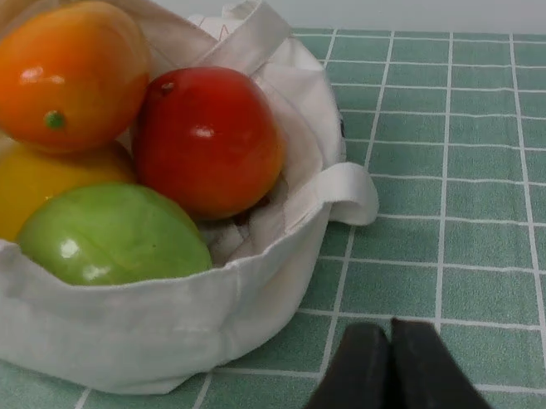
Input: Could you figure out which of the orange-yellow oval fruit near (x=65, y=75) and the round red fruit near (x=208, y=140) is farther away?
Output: round red fruit
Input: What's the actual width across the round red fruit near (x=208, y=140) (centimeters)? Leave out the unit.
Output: 7.4
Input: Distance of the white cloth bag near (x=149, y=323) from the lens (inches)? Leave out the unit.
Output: 10.2
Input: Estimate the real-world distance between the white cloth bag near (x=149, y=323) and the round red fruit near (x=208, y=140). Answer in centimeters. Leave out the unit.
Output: 11.4
